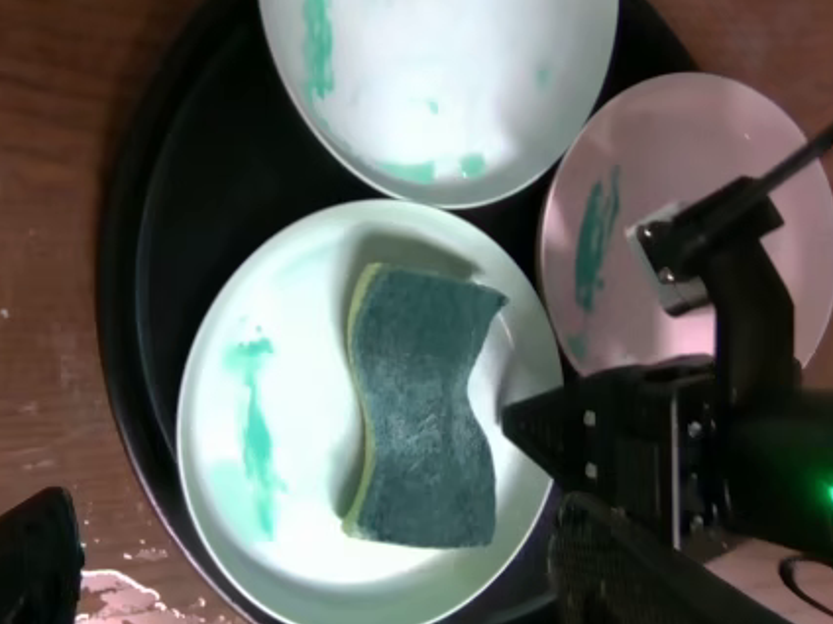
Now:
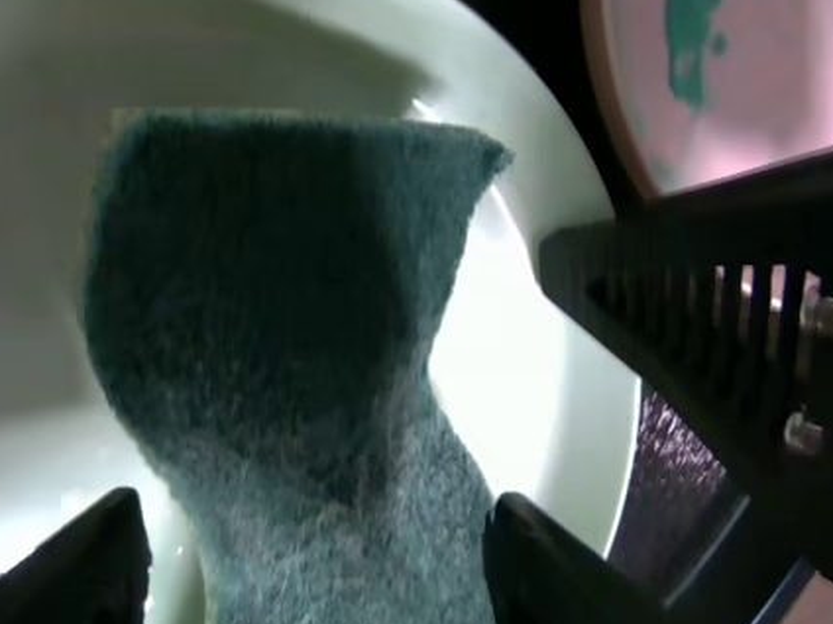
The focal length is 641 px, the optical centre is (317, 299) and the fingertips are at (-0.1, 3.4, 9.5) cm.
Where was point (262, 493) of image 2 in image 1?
[405, 409]
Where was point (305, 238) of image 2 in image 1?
[432, 316]
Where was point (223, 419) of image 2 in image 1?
[398, 375]
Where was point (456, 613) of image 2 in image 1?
[472, 488]
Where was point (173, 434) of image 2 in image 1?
[378, 379]
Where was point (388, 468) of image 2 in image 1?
[452, 411]
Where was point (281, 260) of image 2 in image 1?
[424, 321]
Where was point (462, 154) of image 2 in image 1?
[491, 296]
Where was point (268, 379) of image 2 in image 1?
[417, 361]
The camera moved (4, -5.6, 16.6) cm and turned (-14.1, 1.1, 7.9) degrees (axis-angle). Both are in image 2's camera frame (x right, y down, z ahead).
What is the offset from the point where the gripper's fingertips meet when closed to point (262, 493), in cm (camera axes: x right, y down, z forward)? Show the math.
Same point in image 1: (405, 409)
Lens distortion: small
With the camera's turn undone = (405, 409) rotated by (14.1, -1.1, -7.9) degrees = (395, 238)
Shift in y = 238 − 493 = -255 px
Pixels from centre = 238 − 299 = -61 px
Depth = (focal length × move down − pixels from centre × move ahead) / shift = (641 × (-5.6) − (-61) × 16.6) / (-255) = (-3589.6 − (-1012.6)) / (-255) = -2577 / (-255) = 10.1 cm
Right of the camera = (x − centre x) × depth / focal length = (262 − 317) × 10.1 / 641 = -0.9 cm
Down from the camera = (y − centre y) × depth / focal length = (493 − 299) × 10.1 / 641 = 3.1 cm
From the fingertips = (right, down, depth) − fingertips = (-0.9, 3.1, 10.1) − (-0.1, 3.4, 9.5) = (-0.8, -0.3, 0.6) cm
Would the fingertips close on that exact spot? maybe
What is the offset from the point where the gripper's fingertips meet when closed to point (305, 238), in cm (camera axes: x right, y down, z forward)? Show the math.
Same point in image 1: (432, 316)
Lens distortion: small
With the camera's turn undone = (432, 316) rotated by (14.1, -1.1, -7.9) degrees = (412, 141)
Shift in x = 412 − 305 = 107 px
Pixels from centre = 412 − 317 = 95 px
Depth = (focal length × move right − pixels from centre × move ahead) / shift = (641 × 4 − 95 × 16.6) / 107 = (2564 − 1577) / 107 = 987 / 107 = 9.2 cm
Right of the camera = (x − centre x) × depth / focal length = (305 − 317) × 9.2 / 641 = -0.2 cm
Down from the camera = (y − centre y) × depth / focal length = (238 − 299) × 9.2 / 641 = -0.9 cm
From the fingertips = (right, down, depth) − fingertips = (-0.2, -0.9, 9.2) − (-0.1, 3.4, 9.5) = (-0.1, -4.3, -0.3) cm
Would the fingertips close on that exact spot? no
